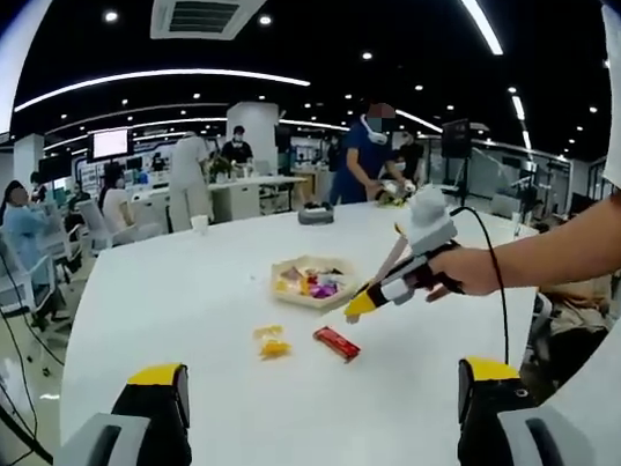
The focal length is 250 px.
[request] Is the camera closer to the surface at (133, 124) than to the bar located at (337, 342)? Return JSON.
[reply] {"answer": false}
[request] Is the camera closer to the surface at (445, 330) than to the surface at (426, 412)? Return JSON.
[reply] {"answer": false}
[request] Is the camera closer to the surface at (156, 423) than to the surface at (207, 64)? Return JSON.
[reply] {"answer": true}
[request] What's the straight distance from the bar located at (337, 342) over to the surface at (194, 427) in cm? Return JSON.
[reply] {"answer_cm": 25.7}
[request] What's the camera depth reading for the surface at (194, 427) in cm? Return JSON.
[reply] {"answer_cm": 20.9}
[request] Looking at this photo, what's the depth of the surface at (444, 214) in cm? Return JSON.
[reply] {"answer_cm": 26.8}
